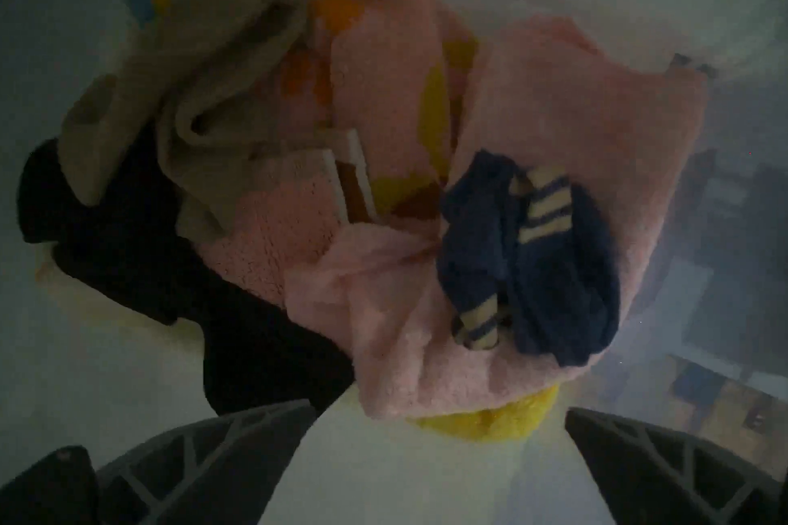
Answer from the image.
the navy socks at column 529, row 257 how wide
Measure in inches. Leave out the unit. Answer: 3.0
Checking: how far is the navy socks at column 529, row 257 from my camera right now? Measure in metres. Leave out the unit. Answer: 0.164
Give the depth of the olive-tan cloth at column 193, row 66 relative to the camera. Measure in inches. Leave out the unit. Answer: 6.3
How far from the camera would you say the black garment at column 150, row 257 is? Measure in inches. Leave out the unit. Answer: 7.4
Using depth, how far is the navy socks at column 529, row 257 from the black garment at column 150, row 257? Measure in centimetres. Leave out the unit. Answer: 19.0
